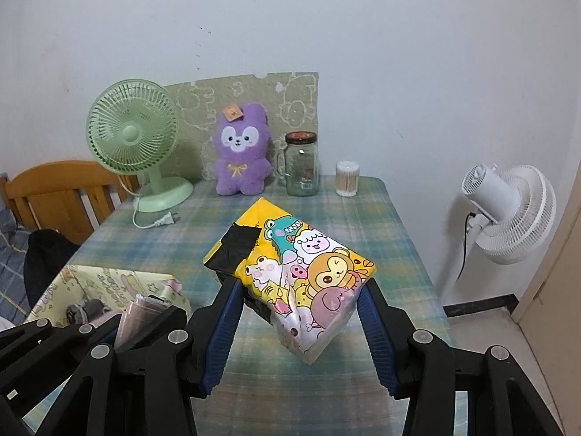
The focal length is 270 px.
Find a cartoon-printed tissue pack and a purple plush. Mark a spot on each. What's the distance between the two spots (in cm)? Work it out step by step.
Cartoon-printed tissue pack: pixel (291, 259), depth ≈ 12.1 cm
Purple plush: pixel (240, 154), depth ≈ 62.5 cm
Offset in the image plane ≈ 21.5 cm
Depth offset = 62.5 − 12.1 = 50.4 cm
Straight-line distance = √(offset in the image plane² + depth offset²) = √(21.5² + 50.4²) = 54.8 cm
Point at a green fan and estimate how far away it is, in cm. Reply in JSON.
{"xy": [134, 141], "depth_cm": 48.4}
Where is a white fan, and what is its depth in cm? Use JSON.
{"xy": [510, 207], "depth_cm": 55.9}
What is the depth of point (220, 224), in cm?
56.1
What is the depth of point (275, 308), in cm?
11.1
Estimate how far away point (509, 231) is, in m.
0.554
